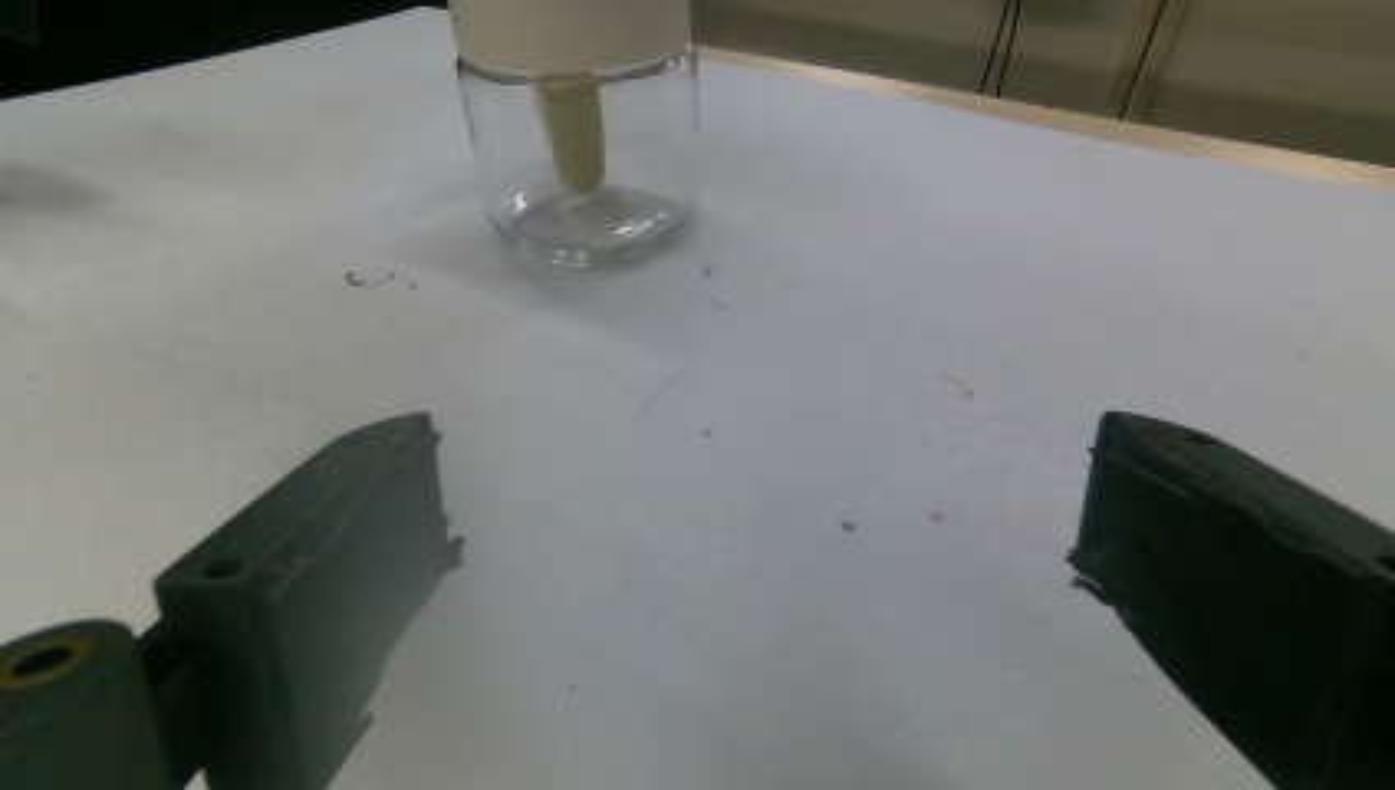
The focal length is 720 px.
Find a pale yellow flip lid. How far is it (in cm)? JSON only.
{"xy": [521, 37], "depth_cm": 21.5}
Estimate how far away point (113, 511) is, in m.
0.177
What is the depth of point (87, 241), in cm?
28.9
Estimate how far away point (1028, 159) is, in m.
0.339
